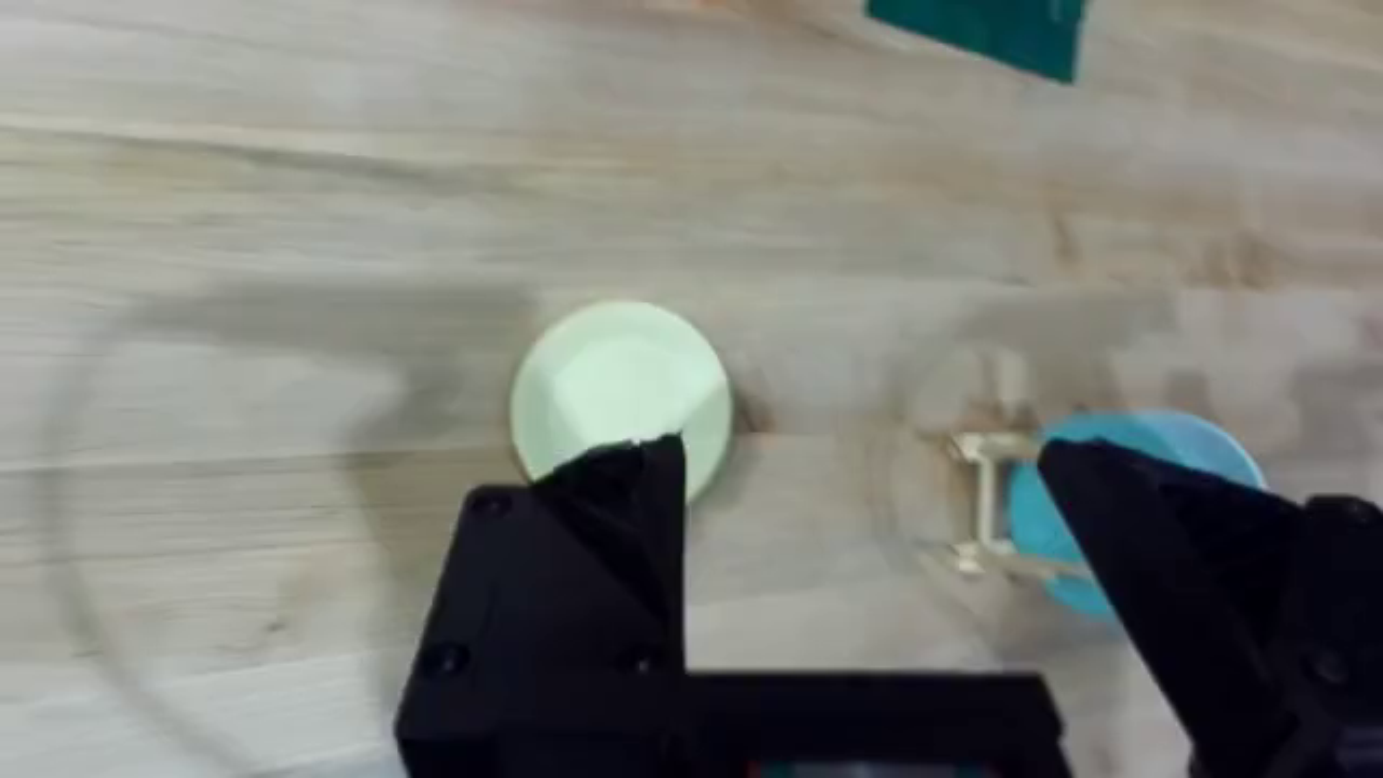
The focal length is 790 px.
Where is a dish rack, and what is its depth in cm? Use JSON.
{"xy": [986, 508], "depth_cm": 48.4}
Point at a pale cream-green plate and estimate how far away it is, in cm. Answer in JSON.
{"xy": [621, 390], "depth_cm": 40.5}
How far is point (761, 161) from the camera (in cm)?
43.7
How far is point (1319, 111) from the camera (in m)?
0.610
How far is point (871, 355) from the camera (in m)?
0.465
